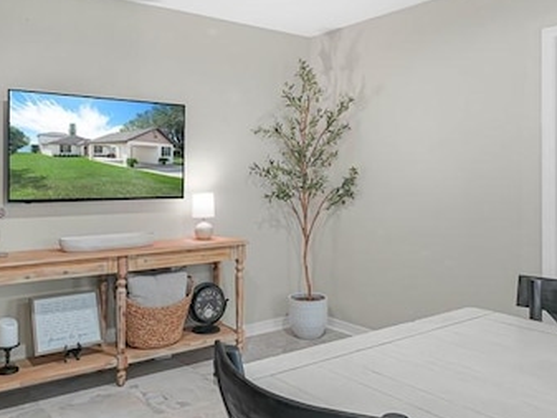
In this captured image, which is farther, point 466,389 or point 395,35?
point 395,35

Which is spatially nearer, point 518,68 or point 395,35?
point 518,68

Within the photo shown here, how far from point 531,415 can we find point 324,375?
0.47 m

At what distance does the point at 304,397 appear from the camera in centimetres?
126

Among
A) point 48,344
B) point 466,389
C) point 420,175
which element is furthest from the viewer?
point 420,175

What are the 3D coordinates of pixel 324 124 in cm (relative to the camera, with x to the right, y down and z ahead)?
(40, -74, 460)

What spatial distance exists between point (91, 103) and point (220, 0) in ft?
3.81

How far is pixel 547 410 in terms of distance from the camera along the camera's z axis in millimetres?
1203

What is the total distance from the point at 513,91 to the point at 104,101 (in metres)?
2.63

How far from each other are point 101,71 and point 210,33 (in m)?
0.96

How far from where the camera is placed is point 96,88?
3.57 m

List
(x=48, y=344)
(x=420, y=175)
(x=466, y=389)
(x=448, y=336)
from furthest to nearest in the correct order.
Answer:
(x=420, y=175), (x=48, y=344), (x=448, y=336), (x=466, y=389)

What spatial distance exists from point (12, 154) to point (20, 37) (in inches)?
29.4

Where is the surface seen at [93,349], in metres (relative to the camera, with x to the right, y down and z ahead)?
(-1.22, 0.92, 3.50)

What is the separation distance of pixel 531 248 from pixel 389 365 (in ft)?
7.21

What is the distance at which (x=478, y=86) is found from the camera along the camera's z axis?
11.6 feet

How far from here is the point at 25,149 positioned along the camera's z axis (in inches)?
127

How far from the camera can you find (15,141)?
318cm

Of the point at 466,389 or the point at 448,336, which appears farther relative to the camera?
the point at 448,336

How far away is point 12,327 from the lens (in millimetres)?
3088

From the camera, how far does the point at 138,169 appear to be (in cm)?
370

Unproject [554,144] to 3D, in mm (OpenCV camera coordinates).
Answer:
(1599, -379, 3136)

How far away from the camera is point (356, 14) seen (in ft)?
13.4
